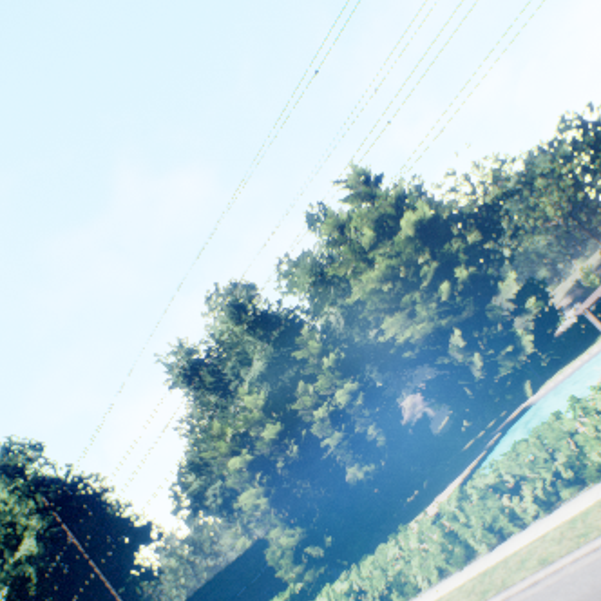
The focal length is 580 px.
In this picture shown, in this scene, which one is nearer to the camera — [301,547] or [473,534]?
[473,534]

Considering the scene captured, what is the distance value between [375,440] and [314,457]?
19.5 feet

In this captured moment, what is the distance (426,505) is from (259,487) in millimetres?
10278

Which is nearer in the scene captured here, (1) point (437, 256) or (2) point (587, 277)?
(1) point (437, 256)

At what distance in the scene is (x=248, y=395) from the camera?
39.5m

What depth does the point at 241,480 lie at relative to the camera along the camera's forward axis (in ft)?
112

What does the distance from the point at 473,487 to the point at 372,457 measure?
27.7 metres

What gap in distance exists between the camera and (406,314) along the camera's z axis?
5073cm

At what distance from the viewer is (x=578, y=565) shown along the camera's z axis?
957 cm

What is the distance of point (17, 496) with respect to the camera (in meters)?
39.8

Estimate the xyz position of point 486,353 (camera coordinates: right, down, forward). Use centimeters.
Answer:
(1492, 447, 4549)

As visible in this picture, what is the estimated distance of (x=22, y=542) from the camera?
125ft

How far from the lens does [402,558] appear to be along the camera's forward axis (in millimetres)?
15795

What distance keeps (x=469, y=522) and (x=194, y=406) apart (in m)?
53.9

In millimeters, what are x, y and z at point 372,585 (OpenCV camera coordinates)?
(2361, 9381, 17661)

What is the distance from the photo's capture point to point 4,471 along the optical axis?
3820cm

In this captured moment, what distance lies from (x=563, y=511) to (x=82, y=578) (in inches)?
1452

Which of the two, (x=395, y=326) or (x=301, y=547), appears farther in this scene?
(x=395, y=326)

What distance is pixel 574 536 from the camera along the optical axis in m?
10.6

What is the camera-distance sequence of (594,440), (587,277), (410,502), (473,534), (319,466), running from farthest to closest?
(587,277) > (410,502) > (319,466) > (473,534) > (594,440)

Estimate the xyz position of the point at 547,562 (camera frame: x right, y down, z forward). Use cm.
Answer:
(487, 514, 1047)

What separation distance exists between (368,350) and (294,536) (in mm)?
41893

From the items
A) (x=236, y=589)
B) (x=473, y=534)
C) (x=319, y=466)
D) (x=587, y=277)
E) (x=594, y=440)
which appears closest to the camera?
(x=594, y=440)
